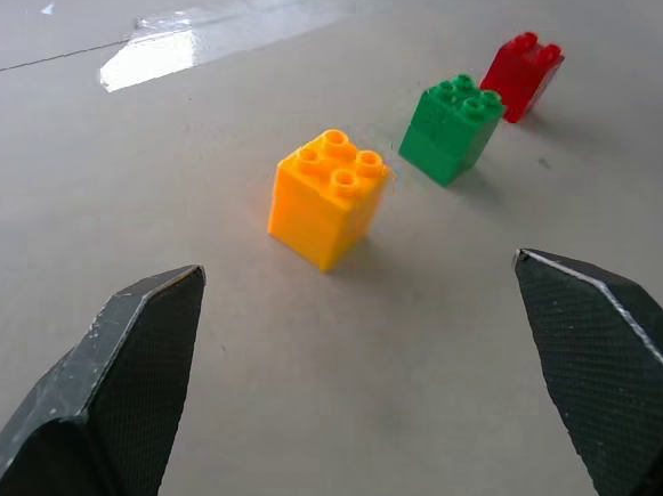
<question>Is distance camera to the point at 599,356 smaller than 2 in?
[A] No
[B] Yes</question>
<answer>A</answer>
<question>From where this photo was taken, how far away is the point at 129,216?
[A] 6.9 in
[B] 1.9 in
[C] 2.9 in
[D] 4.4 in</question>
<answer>A</answer>
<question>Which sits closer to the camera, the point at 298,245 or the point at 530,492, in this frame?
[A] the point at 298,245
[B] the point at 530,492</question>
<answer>B</answer>
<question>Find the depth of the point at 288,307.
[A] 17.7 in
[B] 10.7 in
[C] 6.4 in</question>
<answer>C</answer>
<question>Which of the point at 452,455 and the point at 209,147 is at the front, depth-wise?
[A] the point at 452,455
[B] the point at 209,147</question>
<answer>A</answer>
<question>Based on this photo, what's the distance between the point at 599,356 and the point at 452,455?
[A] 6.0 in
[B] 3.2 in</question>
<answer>B</answer>
